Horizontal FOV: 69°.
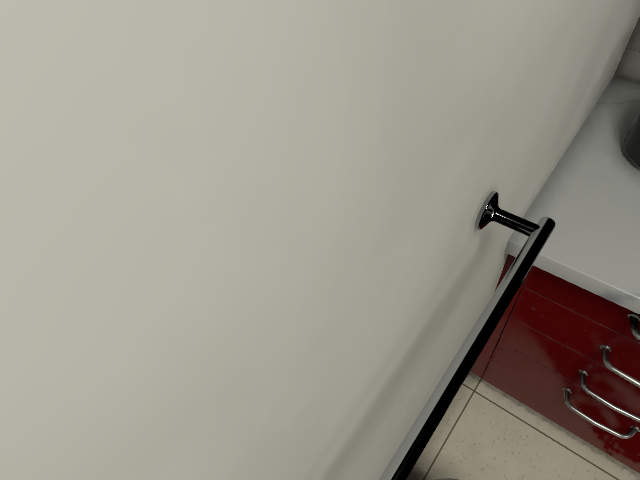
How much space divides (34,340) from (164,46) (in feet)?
0.277

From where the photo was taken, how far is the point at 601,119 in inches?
39.99

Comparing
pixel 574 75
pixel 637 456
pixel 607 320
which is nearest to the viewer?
pixel 574 75

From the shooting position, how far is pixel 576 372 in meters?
1.105

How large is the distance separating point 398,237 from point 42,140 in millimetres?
261

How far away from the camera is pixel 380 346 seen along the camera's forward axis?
0.435 metres

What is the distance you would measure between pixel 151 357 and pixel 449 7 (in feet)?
0.708

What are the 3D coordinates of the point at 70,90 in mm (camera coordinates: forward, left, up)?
(103, 55, 33)

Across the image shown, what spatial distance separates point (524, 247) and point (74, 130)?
1.572 feet

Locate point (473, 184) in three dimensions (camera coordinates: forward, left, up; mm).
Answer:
(448, -148, 53)

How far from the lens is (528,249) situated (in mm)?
493

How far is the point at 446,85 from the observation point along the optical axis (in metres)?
0.280

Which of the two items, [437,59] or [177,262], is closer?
[177,262]

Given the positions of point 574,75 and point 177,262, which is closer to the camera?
point 177,262

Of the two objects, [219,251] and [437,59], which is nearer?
[219,251]

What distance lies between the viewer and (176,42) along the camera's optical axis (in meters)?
0.119

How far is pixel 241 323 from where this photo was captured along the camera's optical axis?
0.685ft

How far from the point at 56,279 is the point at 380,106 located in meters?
0.160

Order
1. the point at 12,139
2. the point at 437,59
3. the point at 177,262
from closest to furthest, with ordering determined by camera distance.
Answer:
1. the point at 12,139
2. the point at 177,262
3. the point at 437,59

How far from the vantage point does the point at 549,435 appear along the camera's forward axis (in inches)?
56.26

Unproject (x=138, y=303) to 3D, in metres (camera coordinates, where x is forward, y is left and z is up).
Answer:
(0.150, 0.059, -0.020)

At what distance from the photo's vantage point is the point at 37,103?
9.9 cm

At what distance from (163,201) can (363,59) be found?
10.6 cm
